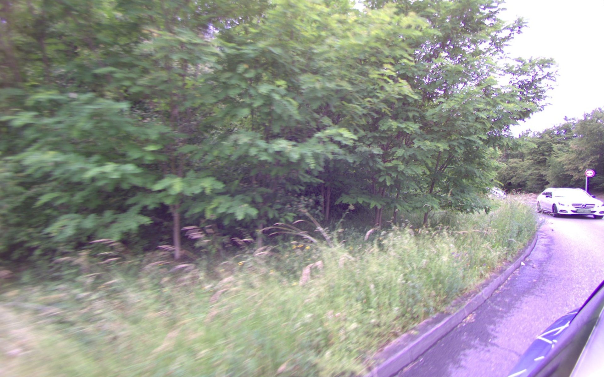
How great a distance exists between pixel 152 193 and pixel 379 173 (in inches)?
154

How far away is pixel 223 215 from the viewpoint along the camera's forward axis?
3.65m

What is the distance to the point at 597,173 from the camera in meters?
25.8

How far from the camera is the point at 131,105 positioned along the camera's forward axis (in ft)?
10.0

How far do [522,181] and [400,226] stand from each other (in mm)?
46859

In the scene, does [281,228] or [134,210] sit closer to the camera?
[134,210]

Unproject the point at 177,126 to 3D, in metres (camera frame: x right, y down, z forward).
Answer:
(-1.50, -0.70, 3.88)

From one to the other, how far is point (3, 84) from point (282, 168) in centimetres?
326

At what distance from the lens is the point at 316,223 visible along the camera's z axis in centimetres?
732

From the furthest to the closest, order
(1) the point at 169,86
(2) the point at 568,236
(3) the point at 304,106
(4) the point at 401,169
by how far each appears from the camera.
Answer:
1. (2) the point at 568,236
2. (4) the point at 401,169
3. (3) the point at 304,106
4. (1) the point at 169,86

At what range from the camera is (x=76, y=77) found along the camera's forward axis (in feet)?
10.2

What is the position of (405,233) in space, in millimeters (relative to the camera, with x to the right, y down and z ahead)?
(2328, 1014, 6793)

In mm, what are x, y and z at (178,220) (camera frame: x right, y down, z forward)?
(-1592, 460, 4167)

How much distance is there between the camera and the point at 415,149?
5437 millimetres

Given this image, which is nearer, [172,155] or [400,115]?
[172,155]

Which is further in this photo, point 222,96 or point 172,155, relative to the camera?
point 172,155

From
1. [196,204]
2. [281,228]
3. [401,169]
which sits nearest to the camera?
[196,204]

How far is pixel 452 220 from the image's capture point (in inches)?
369

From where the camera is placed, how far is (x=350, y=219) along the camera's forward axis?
9088 mm

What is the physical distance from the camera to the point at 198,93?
3.15 metres

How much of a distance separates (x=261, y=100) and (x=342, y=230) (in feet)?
13.0

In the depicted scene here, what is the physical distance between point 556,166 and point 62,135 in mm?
39531

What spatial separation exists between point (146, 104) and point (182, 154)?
2.23ft
